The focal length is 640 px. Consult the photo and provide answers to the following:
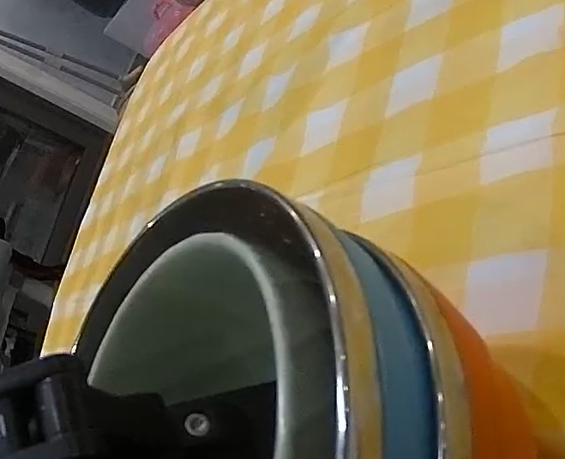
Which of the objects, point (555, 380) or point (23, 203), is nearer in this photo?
point (555, 380)

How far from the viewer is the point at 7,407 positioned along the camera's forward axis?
8.2 centimetres

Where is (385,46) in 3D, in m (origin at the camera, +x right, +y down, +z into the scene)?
(0.047, -0.090, 0.302)

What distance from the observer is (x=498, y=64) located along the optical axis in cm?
22.6

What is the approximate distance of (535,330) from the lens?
6.42 inches

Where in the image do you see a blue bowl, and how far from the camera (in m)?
[400,364], 0.097 m

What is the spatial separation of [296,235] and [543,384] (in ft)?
0.294

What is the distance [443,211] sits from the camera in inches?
8.49

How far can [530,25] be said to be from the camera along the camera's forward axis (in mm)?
221

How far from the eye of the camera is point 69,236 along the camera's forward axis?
260.5 centimetres

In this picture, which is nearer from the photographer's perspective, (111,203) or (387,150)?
(387,150)

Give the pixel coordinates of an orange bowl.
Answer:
(490, 381)

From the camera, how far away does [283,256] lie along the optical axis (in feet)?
0.350

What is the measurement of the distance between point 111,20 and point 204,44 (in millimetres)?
2176

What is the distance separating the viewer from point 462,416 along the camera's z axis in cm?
9.6

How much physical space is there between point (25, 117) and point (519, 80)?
2.783 meters

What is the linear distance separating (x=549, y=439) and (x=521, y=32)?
15.3 centimetres

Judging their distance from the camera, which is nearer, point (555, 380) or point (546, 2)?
point (555, 380)

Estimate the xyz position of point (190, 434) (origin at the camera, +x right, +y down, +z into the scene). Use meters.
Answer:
(-0.017, 0.035, 0.107)
